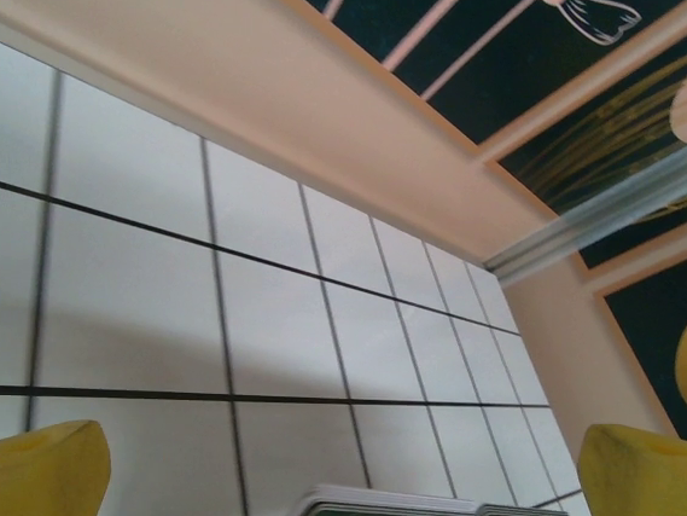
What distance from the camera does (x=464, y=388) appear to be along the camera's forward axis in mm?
467

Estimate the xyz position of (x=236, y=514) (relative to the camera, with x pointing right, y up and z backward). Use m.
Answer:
(-0.053, -0.126, -0.230)

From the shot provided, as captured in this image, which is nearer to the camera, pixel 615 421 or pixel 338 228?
pixel 338 228

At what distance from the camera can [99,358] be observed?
21.9 cm

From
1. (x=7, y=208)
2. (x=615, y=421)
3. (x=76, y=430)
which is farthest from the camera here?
(x=615, y=421)

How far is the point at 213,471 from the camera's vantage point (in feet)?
0.762

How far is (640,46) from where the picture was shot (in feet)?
1.467

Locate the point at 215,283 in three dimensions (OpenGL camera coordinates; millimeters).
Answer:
(-80, -16, -296)

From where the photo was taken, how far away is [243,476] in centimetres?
24.3

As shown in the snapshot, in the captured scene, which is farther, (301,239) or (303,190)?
(303,190)

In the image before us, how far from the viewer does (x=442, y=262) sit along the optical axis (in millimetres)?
583

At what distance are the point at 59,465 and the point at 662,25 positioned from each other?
54.2cm

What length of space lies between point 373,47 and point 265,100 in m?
0.096

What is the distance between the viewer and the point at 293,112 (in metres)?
0.408

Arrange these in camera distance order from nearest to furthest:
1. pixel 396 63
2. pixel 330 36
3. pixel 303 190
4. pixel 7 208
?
pixel 7 208, pixel 330 36, pixel 396 63, pixel 303 190

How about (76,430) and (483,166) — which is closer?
(76,430)

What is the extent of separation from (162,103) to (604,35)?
37.9 centimetres

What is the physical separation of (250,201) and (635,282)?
551 mm

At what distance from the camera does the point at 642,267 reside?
2.116 ft

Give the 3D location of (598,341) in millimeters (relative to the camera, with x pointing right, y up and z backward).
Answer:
(352, -115, -657)

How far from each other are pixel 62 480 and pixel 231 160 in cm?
31.7

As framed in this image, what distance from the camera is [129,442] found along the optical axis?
0.689 ft

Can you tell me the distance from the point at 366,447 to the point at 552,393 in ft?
1.445
